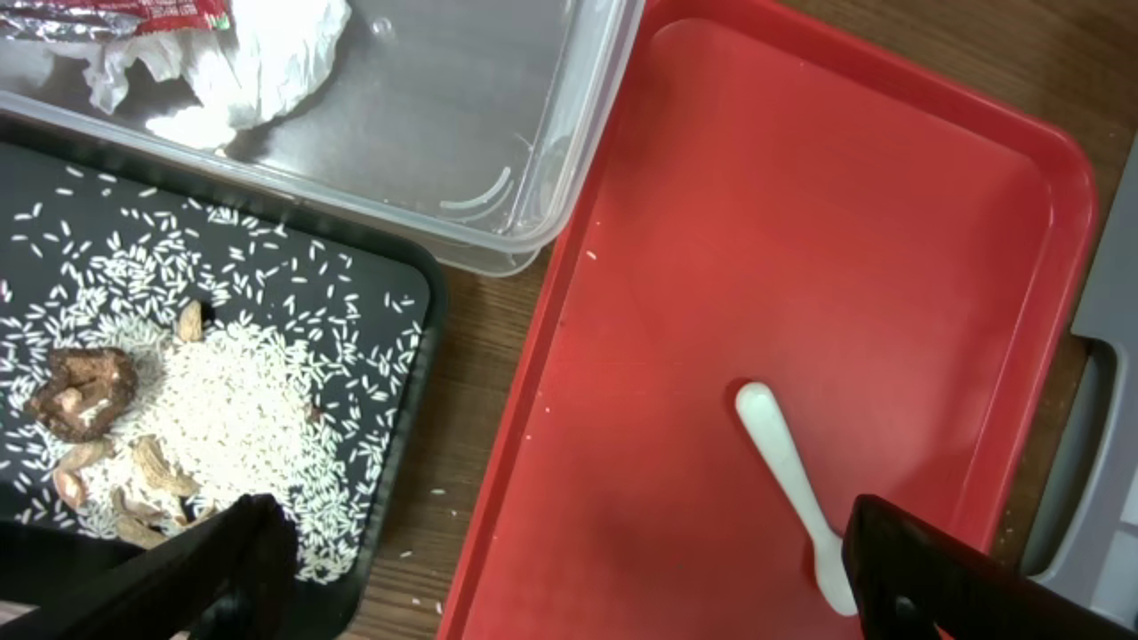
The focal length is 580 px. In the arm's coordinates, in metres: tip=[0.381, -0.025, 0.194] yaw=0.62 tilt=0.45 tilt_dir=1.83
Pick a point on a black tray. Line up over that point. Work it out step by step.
Black tray: pixel (48, 559)
Where the gripper would land: (503, 370)
Error right in the image: about -0.202 m
Error up in the image: about -0.082 m
Image right, in the arm's axes = (cos(yaw), sin(yaw)) = (cos(0.62), sin(0.62)) = (0.814, 0.581)
Image up, in the arm's axes = (-sin(yaw), cos(yaw)) = (-0.581, 0.814)
Move = error right * image right + error up * image up = -0.202 * (0.814, 0.581) + (-0.082) * (-0.581, 0.814) = (-0.117, -0.184) m
Goal = tip + move = (0.381, -0.025) + (-0.117, -0.184) = (0.264, -0.209) m
Distance to move = sqrt((-0.117)^2 + (-0.184)^2) = 0.218 m
Lined up before the move (within 0.02 m)? 0.218 >= 0.02, so no
